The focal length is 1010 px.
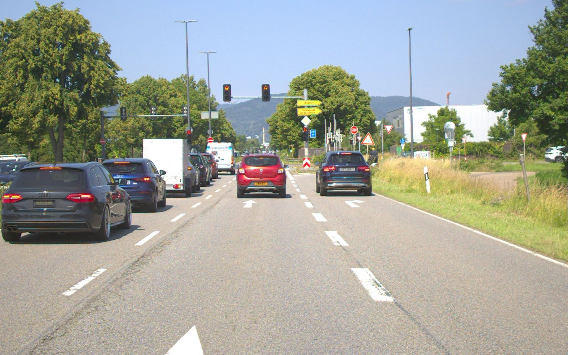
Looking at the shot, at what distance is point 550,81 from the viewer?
43256 mm

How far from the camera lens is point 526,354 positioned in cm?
790

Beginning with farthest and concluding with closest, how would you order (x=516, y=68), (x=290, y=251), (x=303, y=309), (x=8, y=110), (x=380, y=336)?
(x=8, y=110) > (x=516, y=68) > (x=290, y=251) > (x=303, y=309) > (x=380, y=336)

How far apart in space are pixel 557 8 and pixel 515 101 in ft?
14.7

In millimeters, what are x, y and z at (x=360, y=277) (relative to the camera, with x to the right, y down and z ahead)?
(967, 1268, 12531)

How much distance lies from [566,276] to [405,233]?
22.5 ft

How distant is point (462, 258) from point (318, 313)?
5.63 m

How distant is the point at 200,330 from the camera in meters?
8.91

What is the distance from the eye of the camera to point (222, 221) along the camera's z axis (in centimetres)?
2327

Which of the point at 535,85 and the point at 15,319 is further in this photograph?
the point at 535,85

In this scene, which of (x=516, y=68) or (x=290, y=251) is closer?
(x=290, y=251)

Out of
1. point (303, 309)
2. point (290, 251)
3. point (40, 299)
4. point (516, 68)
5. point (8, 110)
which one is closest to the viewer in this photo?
point (303, 309)

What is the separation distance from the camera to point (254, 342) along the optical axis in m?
8.36

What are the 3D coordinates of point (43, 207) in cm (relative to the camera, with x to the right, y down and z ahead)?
(-401, 56, 1703)

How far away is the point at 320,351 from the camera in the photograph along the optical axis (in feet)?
26.5

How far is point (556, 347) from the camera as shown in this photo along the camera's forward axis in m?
8.12

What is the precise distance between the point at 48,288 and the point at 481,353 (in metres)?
5.70

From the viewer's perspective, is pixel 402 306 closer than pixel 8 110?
Yes

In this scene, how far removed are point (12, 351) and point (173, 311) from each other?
2.32 metres

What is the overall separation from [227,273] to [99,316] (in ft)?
11.5

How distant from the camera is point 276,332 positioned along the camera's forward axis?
28.8ft

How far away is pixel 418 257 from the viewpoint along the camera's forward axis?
1511 cm

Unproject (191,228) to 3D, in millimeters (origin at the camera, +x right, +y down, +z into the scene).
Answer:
(-1878, 1117, 20983)
